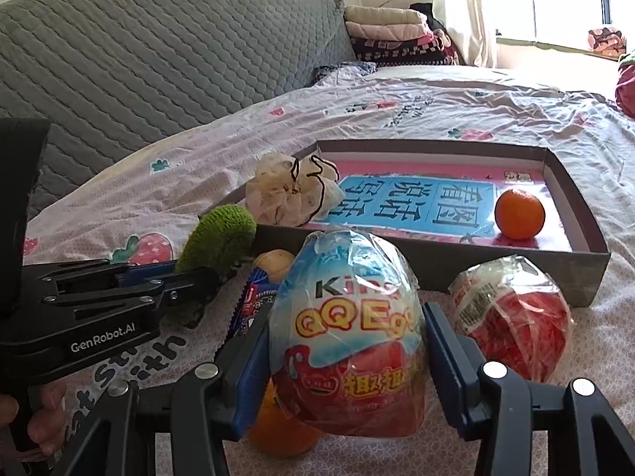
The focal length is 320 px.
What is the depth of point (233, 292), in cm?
21.0
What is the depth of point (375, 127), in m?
0.54
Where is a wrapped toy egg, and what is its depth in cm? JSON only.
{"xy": [348, 330], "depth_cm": 8.7}
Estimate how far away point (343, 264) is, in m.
0.10
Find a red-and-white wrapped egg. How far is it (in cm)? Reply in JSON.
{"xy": [511, 318], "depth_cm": 10.7}
